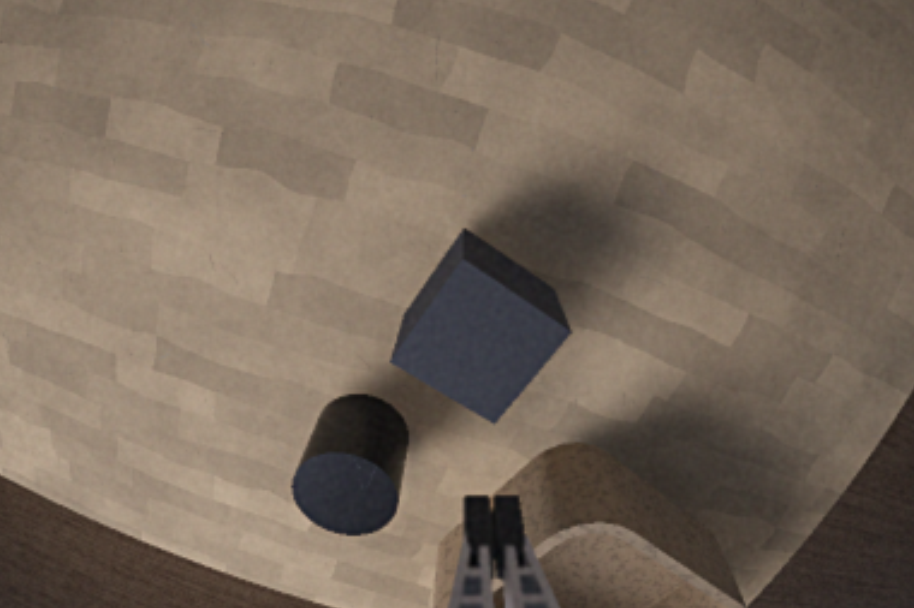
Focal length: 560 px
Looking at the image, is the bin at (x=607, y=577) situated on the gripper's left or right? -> Right.
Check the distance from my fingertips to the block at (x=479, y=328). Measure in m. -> 0.095 m.
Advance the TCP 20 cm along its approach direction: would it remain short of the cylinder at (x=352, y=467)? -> No.
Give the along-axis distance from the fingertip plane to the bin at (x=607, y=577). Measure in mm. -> 141 mm.
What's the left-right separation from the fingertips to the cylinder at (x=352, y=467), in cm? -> 5.0 cm to the left.
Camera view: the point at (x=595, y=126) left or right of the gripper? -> Right.
